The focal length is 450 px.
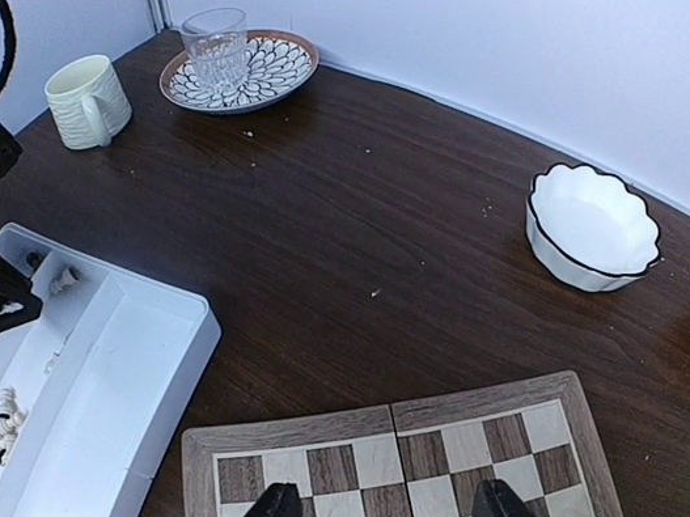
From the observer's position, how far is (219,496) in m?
0.247

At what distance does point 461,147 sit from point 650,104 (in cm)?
23.0

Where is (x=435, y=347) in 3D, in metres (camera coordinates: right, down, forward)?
(0.070, 0.069, 0.335)

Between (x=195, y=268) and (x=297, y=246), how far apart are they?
0.094m

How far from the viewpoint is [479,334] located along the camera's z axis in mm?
340

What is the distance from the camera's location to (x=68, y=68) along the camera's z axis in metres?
0.465

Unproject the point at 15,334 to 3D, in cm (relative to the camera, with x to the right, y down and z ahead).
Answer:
(-29.8, 6.5, 32.0)

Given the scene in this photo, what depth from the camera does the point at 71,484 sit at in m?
0.261

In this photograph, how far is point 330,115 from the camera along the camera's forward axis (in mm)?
510

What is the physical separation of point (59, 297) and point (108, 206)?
11.7 cm

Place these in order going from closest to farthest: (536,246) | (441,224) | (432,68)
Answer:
(536,246) → (441,224) → (432,68)

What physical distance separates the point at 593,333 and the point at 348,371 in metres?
0.213

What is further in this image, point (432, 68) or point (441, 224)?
point (432, 68)

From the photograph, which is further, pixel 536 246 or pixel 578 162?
pixel 578 162

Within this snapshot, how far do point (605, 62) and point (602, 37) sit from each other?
30mm

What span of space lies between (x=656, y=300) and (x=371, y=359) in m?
0.285

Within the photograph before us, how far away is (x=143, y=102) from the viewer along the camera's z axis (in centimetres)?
54.3

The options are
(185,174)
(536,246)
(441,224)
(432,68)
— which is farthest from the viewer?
(432,68)

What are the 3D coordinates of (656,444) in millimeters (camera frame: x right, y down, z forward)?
(249, 151, 274)

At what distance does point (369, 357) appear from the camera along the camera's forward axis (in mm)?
331

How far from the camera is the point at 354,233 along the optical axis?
40.2cm

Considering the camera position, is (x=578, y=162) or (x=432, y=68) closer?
(x=578, y=162)

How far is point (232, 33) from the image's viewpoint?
470 millimetres
